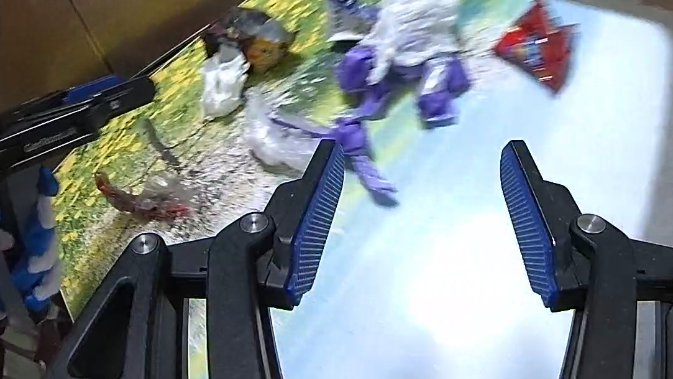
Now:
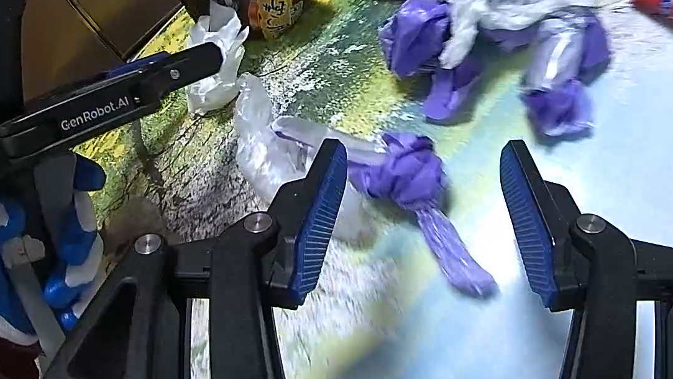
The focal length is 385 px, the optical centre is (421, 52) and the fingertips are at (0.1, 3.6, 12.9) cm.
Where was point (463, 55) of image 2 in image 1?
[380, 77]
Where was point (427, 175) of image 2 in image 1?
[358, 135]
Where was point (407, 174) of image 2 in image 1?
[347, 133]
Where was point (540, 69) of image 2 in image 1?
[423, 86]
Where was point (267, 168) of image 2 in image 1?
[267, 139]
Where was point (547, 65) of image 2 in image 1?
[425, 82]
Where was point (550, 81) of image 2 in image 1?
[427, 91]
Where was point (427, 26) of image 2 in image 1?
[361, 62]
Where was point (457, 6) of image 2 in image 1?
[379, 51]
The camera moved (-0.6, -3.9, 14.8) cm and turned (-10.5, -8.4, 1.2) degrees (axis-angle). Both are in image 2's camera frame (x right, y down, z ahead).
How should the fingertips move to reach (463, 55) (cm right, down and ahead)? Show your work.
Same point in image 1: (380, 77)
Lens distortion: small
Without the rotation = (380, 77) rotated by (10.5, 8.4, -1.2) degrees = (436, 6)
Disparity in y = 6 - 55 = -49 px
Pixels from centre = 6 - 52 = -46 px
Depth = (focal length * move down - pixels from centre * move ahead) / disparity = (385 * (-3.9) - (-46) * 14.8) / (-49) = (-1501.5 - (-680.8)) / (-49) = -820.7 / (-49) = 16.7 cm
Right of the camera = (x - centre x) * depth / focal length = (463 - 421) * 16.7 / 385 = 1.8 cm
Down from the camera = (y - centre y) * depth / focal length = (55 - 52) * 16.7 / 385 = 0.1 cm
From the fingertips = (right, down, depth) - fingertips = (1.8, 0.1, 16.7) - (0.1, 3.6, 12.9) = (1.7, -3.5, 3.8) cm
Between the fingers? no
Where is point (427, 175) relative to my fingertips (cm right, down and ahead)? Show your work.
Same point in image 1: (358, 135)
Lens distortion: small
Without the rotation = (358, 135) rotated by (10.5, 8.4, -1.2) degrees = (417, 63)
Disparity in y = 63 - 175 = -112 px
Pixels from centre = 63 - 52 = 11 px
Depth = (focal length * move down - pixels from centre * move ahead) / disparity = (385 * (-3.9) - 11 * 14.8) / (-112) = (-1501.5 - 162.8) / (-112) = -1664.3 / (-112) = 14.9 cm
Right of the camera: about 0.2 cm
Down from the camera: about 4.9 cm
From the fingertips = (right, down, depth) - fingertips = (0.2, 4.9, 14.9) - (0.1, 3.6, 12.9) = (0.1, 1.3, 2.0) cm
Between the fingers? maybe
